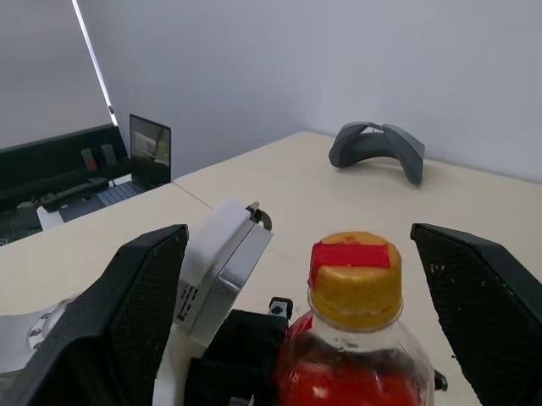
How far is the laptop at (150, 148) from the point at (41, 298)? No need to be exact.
around 557 millimetres

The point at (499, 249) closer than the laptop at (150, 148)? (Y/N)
Y

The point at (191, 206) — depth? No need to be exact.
around 591 millimetres

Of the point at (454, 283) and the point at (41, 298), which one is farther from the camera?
the point at (41, 298)

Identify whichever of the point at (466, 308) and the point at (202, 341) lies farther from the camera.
the point at (202, 341)

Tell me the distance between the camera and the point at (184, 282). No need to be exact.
around 104 millimetres

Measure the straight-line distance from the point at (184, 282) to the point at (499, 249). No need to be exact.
around 85 millimetres

